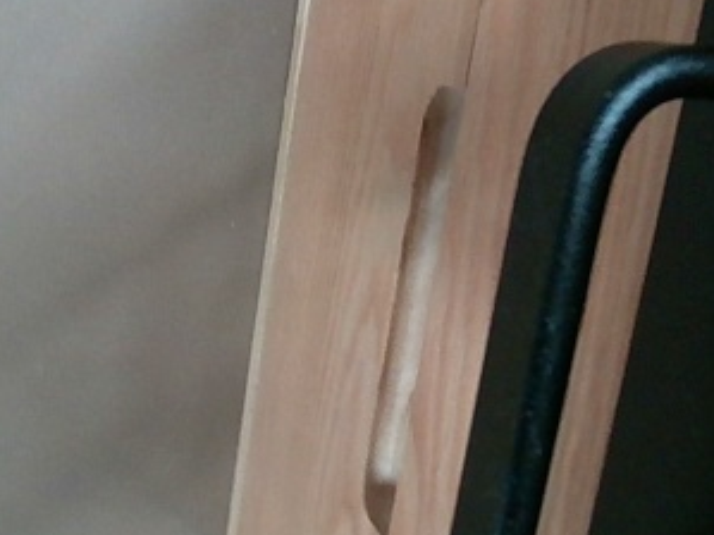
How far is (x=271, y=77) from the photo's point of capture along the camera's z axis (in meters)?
0.359

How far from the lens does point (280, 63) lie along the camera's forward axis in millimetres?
358

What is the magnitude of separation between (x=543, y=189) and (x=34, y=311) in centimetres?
28.8

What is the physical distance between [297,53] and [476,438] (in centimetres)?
25.5

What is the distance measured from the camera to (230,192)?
37.0 centimetres

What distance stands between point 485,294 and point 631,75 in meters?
0.088

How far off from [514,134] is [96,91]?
20.6 cm

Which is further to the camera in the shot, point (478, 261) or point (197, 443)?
point (197, 443)

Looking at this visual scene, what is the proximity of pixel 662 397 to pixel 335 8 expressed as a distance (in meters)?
0.203

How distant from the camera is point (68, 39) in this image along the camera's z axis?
33.4 cm

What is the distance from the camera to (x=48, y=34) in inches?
13.04

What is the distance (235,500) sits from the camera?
41.5 cm

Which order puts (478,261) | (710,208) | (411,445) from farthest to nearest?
1. (411,445)
2. (478,261)
3. (710,208)

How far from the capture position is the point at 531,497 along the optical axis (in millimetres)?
125

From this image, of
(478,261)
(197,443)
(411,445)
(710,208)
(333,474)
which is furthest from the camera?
(197,443)

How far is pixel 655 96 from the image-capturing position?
0.116 meters

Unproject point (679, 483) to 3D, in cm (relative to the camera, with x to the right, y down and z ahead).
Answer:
(4.6, 3.1, 13.8)

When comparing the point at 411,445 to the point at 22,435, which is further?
the point at 22,435

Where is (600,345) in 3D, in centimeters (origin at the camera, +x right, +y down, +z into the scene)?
(4.0, 1.3, 15.7)

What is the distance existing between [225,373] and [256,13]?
0.496 ft

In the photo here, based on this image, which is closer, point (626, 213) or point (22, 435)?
point (626, 213)

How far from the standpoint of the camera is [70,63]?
1.105 feet

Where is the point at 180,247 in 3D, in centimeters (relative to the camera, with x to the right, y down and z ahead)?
(-7.2, -0.8, 37.2)
